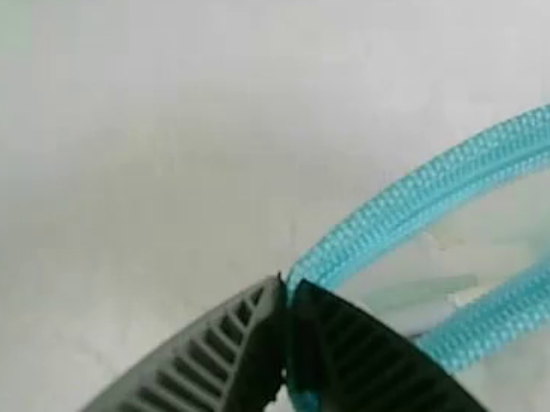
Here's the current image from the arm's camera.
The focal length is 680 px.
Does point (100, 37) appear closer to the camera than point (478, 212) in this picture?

No

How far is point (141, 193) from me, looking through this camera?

34.7 centimetres

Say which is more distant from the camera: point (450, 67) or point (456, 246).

Point (450, 67)

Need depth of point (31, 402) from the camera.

32.4 centimetres

